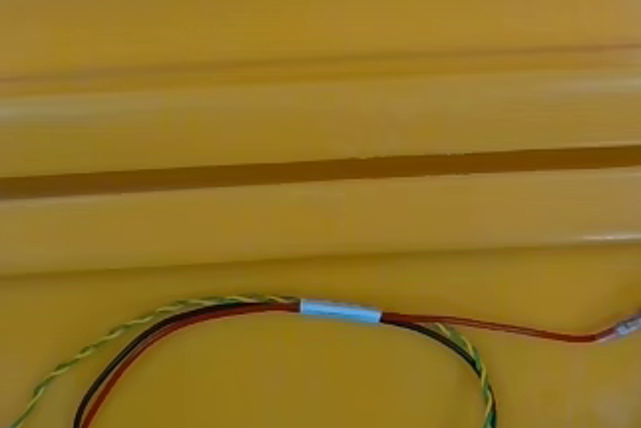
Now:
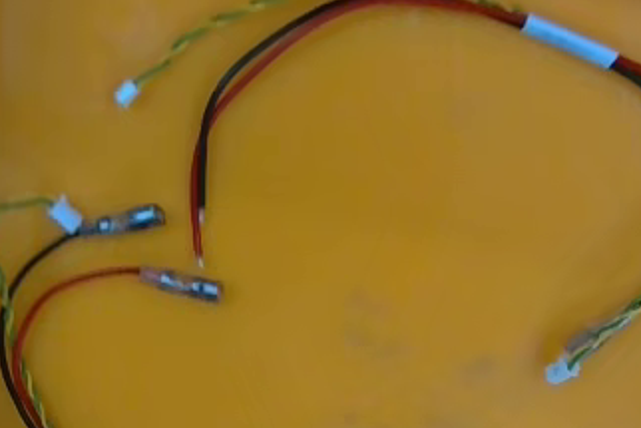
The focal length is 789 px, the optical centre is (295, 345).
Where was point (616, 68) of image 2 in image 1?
[384, 321]
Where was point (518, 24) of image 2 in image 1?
[295, 309]
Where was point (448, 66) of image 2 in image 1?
[252, 354]
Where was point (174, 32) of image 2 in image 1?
[30, 385]
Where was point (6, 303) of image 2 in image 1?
out of view
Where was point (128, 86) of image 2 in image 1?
out of view
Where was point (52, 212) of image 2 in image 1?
out of view
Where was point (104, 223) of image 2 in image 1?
out of view
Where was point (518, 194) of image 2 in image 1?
out of view
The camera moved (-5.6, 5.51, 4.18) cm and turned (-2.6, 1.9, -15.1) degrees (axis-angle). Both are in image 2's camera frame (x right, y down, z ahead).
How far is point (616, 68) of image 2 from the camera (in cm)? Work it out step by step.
Same point in image 1: (384, 321)
Lens distortion: small
Without the rotation = (384, 321) rotated by (2.6, -1.9, 15.1) degrees = (366, 306)
Disparity in x = 366 - 616 = -250 px
Pixels from centre = 366 - 295 = 71 px
Depth = (focal length * move right - pixels from centre * move ahead) / disparity = (789 * (-5.6) - 71 * 4.18) / (-250) = (-4418.4 - 296.78) / (-250) = -4715.18 / (-250) = 18.9 cm
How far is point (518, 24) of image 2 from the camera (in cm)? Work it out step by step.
Same point in image 1: (295, 309)
Lens distortion: small
Without the rotation = (295, 309) rotated by (2.6, -1.9, 15.1) degrees = (283, 271)
Disparity in y = 271 - 24 = 247 px
Pixels from centre = 271 - 345 = -74 px
Depth = (focal length * move down - pixels from centre * move ahead) / disparity = (789 * 5.51 - (-74) * 4.18) / 247 = (4347.39 - (-309.32)) / 247 = 4656.71 / 247 = 18.9 cm
